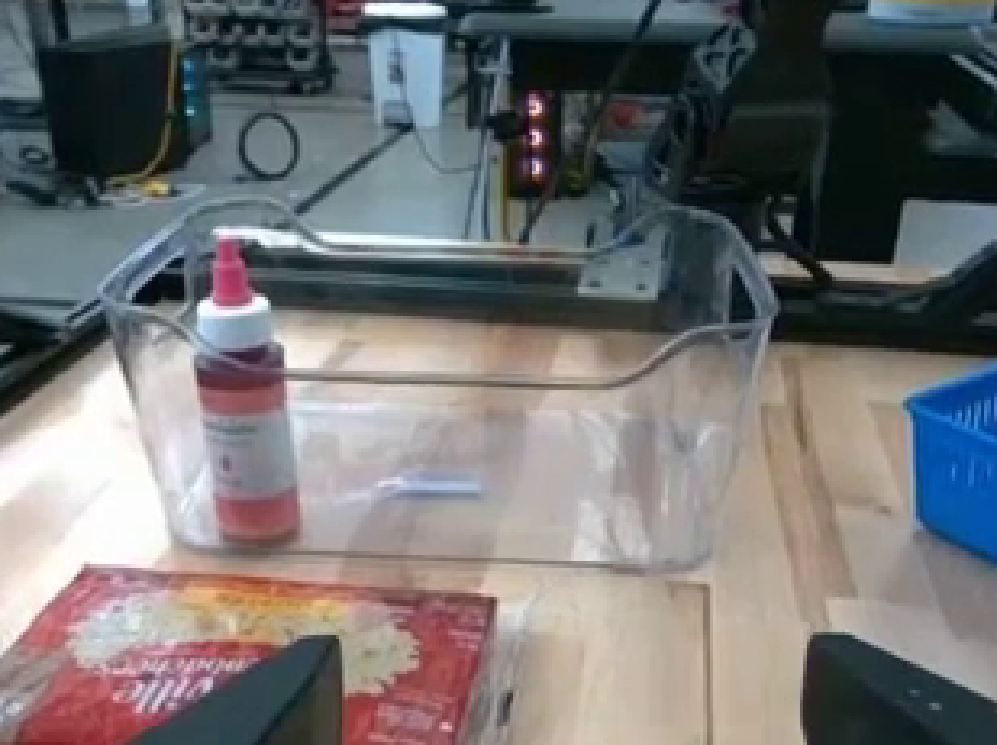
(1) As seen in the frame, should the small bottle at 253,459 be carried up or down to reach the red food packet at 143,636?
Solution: down
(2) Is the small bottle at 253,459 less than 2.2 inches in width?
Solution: yes
